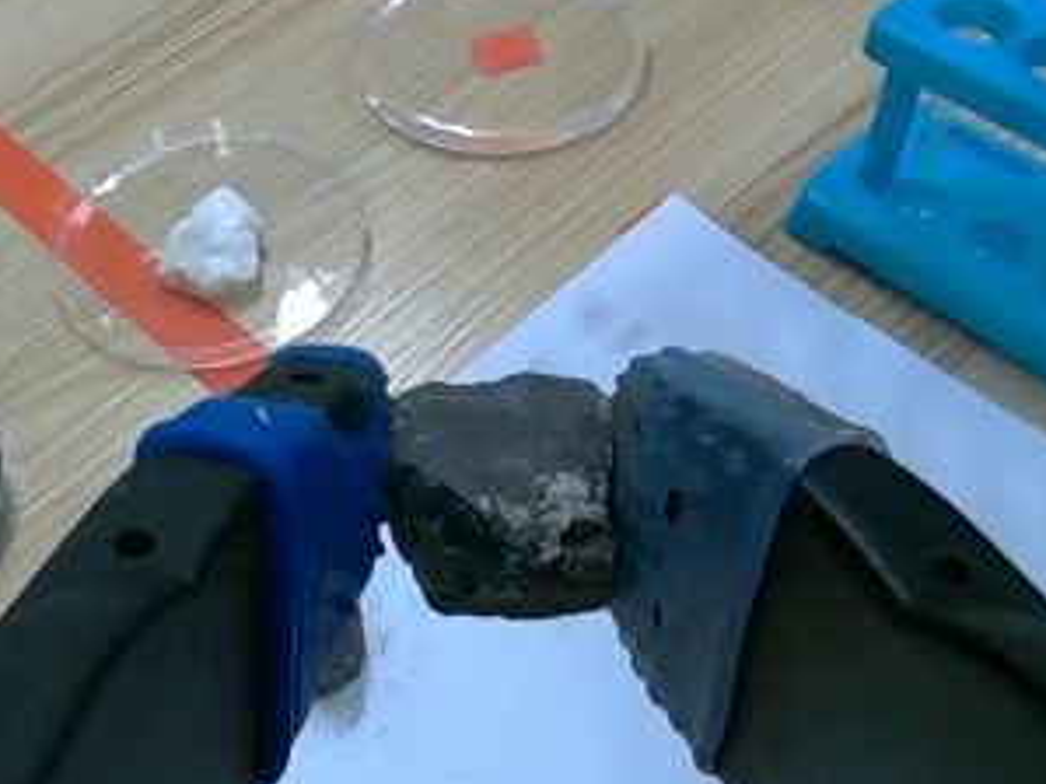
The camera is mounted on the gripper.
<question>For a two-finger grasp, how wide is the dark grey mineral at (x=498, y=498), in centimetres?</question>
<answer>2.2 centimeters</answer>
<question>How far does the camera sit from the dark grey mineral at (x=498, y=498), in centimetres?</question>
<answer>13.5 centimeters</answer>
